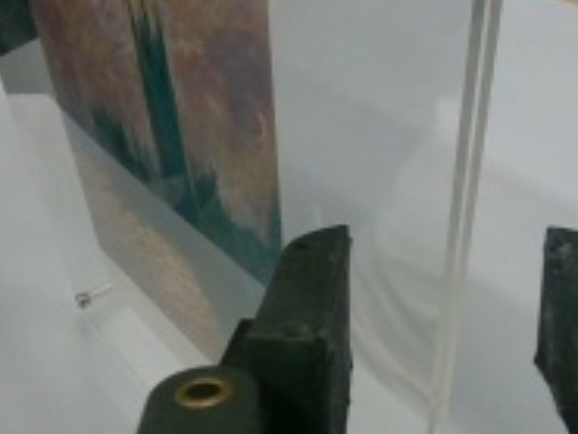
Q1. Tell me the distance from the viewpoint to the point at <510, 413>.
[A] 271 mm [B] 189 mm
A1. A

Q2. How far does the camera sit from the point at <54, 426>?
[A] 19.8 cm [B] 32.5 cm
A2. B

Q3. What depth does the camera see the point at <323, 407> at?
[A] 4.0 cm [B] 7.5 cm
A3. B

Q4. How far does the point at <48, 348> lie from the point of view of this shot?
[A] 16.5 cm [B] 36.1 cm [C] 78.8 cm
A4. B

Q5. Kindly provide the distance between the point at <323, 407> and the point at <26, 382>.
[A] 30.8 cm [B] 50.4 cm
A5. A

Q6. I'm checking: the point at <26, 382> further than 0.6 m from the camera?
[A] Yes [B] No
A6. B

